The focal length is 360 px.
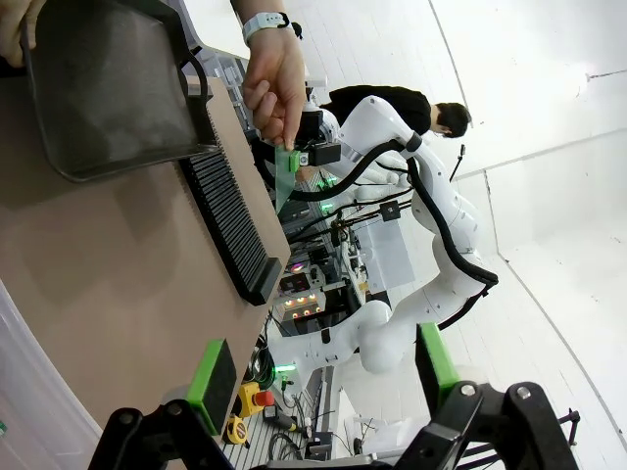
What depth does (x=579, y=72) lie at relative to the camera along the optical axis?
235.3 centimetres

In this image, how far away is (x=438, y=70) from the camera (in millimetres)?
3605

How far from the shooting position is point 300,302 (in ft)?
8.918

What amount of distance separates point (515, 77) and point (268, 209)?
3978 millimetres

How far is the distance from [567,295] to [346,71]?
11.757 feet

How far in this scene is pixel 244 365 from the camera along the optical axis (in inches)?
25.63

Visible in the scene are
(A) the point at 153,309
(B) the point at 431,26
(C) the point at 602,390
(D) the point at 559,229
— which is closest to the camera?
(A) the point at 153,309

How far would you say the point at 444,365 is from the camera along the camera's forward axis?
0.116 m

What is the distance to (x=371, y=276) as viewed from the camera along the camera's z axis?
282.9 cm

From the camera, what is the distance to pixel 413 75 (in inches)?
144.87

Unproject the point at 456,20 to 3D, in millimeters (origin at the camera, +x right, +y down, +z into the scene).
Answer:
(1633, -2516, 3284)

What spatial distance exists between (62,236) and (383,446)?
121.6 centimetres

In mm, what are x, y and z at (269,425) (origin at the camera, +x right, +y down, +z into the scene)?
(-124, 532, 921)

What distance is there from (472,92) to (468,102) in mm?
131

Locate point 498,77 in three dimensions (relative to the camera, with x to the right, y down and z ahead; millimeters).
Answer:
(2194, -1925, 3510)

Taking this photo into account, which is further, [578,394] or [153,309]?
[578,394]

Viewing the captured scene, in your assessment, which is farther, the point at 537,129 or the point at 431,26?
the point at 537,129

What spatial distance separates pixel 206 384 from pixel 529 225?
517.6cm

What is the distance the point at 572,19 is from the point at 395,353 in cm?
470.3

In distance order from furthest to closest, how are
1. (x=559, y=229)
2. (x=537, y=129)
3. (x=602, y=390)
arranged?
(x=559, y=229) > (x=537, y=129) > (x=602, y=390)

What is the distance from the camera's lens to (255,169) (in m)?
1.010

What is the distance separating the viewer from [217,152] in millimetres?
754

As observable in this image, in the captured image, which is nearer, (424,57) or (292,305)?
(292,305)
